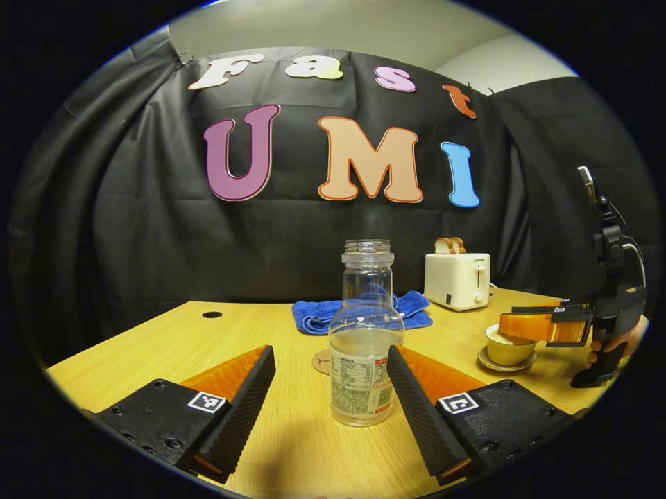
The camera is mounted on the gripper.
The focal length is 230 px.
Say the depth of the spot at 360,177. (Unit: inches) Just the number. 23.5
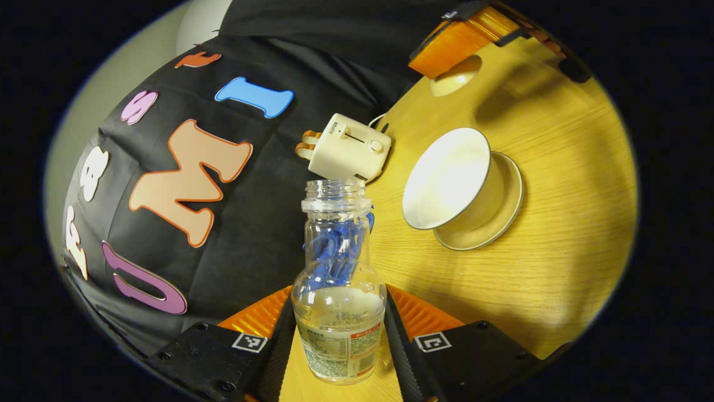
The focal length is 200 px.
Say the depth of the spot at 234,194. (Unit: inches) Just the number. 17.8
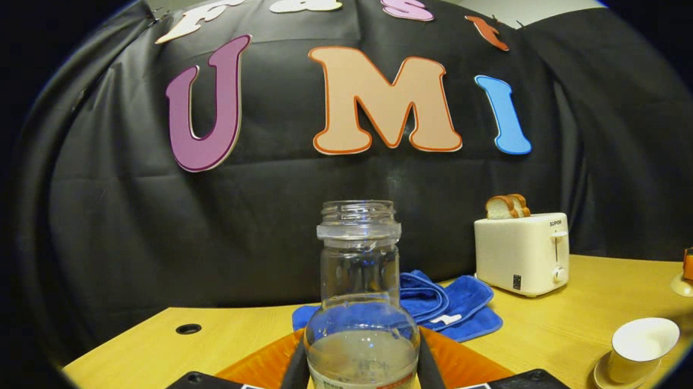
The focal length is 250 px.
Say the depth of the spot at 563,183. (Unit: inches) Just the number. 22.1
